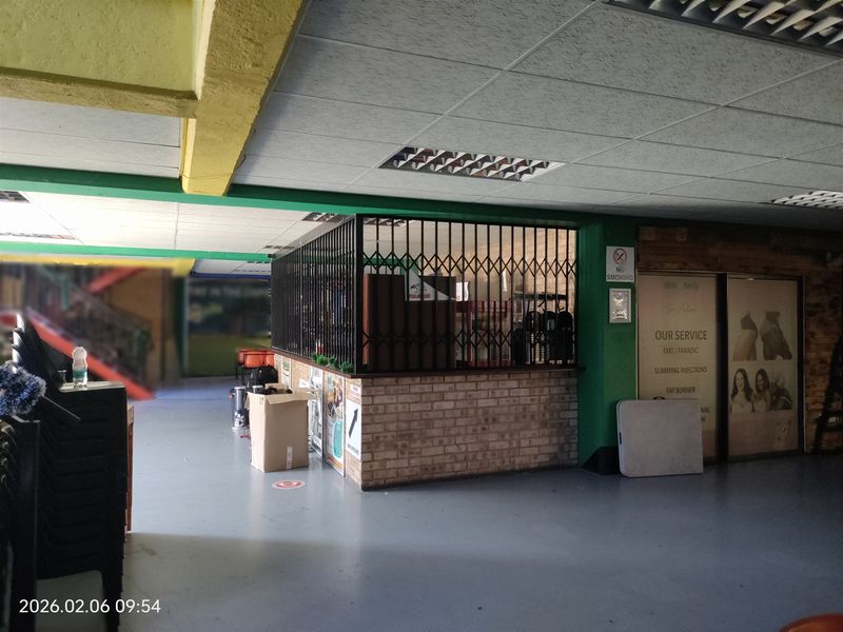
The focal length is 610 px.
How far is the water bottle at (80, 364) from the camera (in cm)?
297.0
